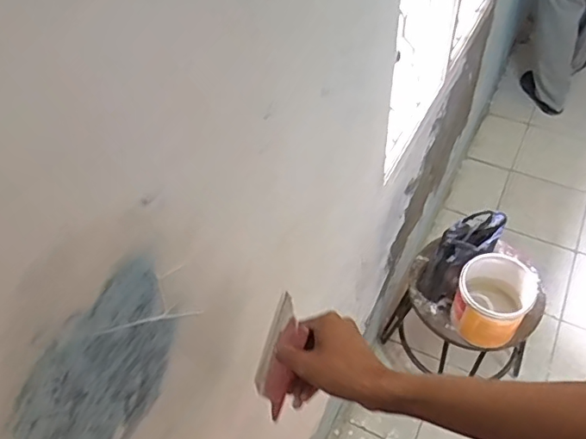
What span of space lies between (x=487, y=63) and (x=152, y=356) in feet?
6.710

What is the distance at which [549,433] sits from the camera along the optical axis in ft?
1.442

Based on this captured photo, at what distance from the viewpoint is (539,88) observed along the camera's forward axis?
7.453ft

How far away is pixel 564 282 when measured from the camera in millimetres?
1773

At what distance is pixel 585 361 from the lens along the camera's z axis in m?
1.668

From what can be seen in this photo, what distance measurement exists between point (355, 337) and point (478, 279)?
77.9 centimetres

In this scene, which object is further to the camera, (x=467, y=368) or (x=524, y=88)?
(x=524, y=88)

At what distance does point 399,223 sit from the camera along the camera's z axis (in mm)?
1385

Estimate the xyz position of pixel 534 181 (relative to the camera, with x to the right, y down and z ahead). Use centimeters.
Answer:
(95.4, -15.1, 205.8)

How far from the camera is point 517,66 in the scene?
95.52 inches

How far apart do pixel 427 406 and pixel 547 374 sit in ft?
4.631

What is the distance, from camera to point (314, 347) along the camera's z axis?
545mm

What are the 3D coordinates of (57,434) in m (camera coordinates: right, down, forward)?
(-0.175, 0.160, 0.398)

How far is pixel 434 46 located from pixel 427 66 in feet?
0.153

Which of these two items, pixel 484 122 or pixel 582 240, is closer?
pixel 582 240

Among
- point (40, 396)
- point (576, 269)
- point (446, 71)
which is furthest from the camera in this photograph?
point (576, 269)

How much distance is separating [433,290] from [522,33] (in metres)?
1.762

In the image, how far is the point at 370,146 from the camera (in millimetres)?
879

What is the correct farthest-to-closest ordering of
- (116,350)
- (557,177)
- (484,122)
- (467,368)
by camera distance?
(484,122), (557,177), (467,368), (116,350)

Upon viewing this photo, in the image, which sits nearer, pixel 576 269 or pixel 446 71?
pixel 446 71

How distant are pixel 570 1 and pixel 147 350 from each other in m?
2.010

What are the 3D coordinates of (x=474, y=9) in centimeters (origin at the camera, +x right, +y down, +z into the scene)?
(50.2, -58.2, 144.7)

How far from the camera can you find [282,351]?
55.1 centimetres
